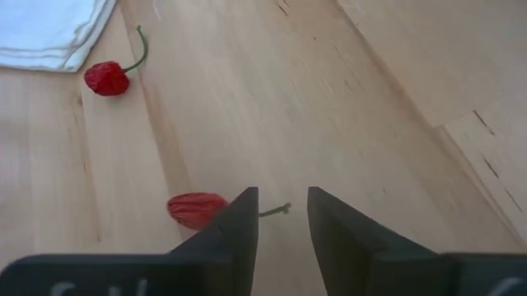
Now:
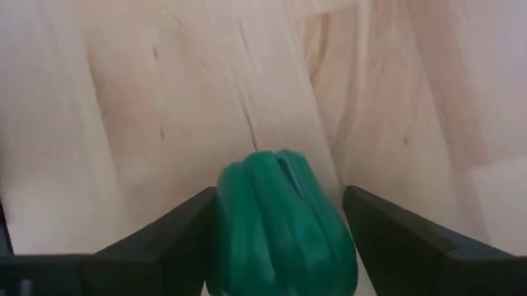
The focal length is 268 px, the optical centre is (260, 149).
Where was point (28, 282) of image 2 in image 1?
on the gripper
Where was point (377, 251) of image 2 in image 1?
on the gripper
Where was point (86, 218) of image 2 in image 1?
out of view
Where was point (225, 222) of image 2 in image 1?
moved
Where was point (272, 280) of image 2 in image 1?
out of view
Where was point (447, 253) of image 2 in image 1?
on the gripper
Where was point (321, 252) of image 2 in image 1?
out of view
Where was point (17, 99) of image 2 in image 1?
out of view
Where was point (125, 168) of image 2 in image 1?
out of view
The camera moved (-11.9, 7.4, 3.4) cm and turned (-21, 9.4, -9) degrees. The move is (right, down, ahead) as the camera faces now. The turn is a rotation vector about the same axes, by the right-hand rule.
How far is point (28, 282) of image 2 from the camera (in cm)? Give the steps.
Same point in image 1: it moves with the camera, so can't triangulate
Depth ≈ 3.5 cm
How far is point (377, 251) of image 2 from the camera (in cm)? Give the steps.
Same point in image 1: it moves with the camera, so can't triangulate
Depth ≈ 8.3 cm
